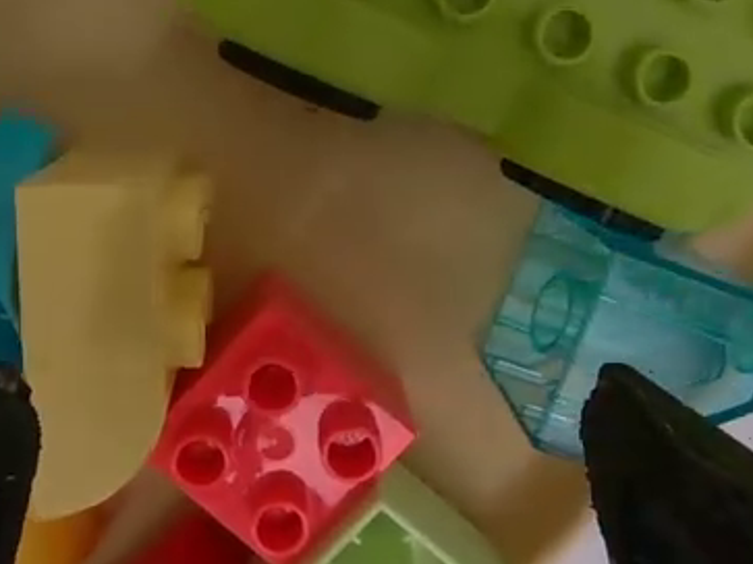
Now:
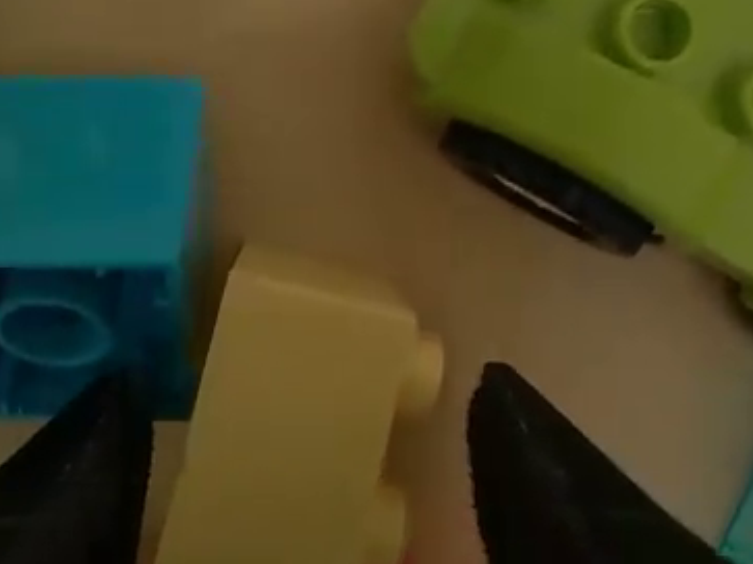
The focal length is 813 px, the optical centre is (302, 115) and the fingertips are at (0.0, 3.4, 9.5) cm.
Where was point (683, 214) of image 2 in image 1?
[394, 90]
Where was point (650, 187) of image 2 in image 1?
[362, 75]
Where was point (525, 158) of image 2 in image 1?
[266, 62]
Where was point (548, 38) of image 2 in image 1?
out of view
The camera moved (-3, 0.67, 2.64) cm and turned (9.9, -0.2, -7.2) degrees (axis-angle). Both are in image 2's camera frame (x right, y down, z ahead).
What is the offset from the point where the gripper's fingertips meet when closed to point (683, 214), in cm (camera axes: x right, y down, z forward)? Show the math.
Match in image 1: (394, 90)
Lens distortion: small
Corrected for the turn = (394, 90) rotated by (-9.9, 0.2, 7.2) degrees = (391, 243)
Shift in x = 391 - 683 = -292 px
Pixels from centre = 391 - 302 = 89 px
Depth = (focal length * move right - pixels from centre * move ahead) / shift = (813 * (-3) - 89 * 2.64) / (-292) = (-2439 - 234.96) / (-292) = -2673.96 / (-292) = 9.2 cm
Right of the camera = (x - centre x) * depth / focal length = (683 - 302) * 9.2 / 813 = 4.3 cm
Down from the camera = (y - centre y) * depth / focal length = (214 - 115) * 9.2 / 813 = 1.1 cm
From the fingertips = (right, down, depth) - fingertips = (4.3, 1.1, 9.2) - (0.0, 3.4, 9.5) = (4.3, -2.3, -0.3) cm
Between the fingers? no
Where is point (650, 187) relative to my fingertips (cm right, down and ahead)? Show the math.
Match in image 1: (362, 75)
Lens distortion: small
Corrected for the turn = (362, 75) rotated by (-9.9, 0.2, 7.2) degrees = (361, 224)
Shift in x = 361 - 650 = -289 px
Pixels from centre = 361 - 302 = 59 px
Depth = (focal length * move right - pixels from centre * move ahead) / shift = (813 * (-3) - 59 * 2.64) / (-289) = (-2439 - 155.76) / (-289) = -2594.76 / (-289) = 9.0 cm
Right of the camera = (x - centre x) * depth / focal length = (650 - 302) * 9.0 / 813 = 3.9 cm
Down from the camera = (y - centre y) * depth / focal length = (187 - 115) * 9.0 / 813 = 0.8 cm
From the fingertips = (right, down, depth) - fingertips = (3.9, 0.8, 9.0) - (0.0, 3.4, 9.5) = (3.9, -2.6, -0.5) cm
Between the fingers? no
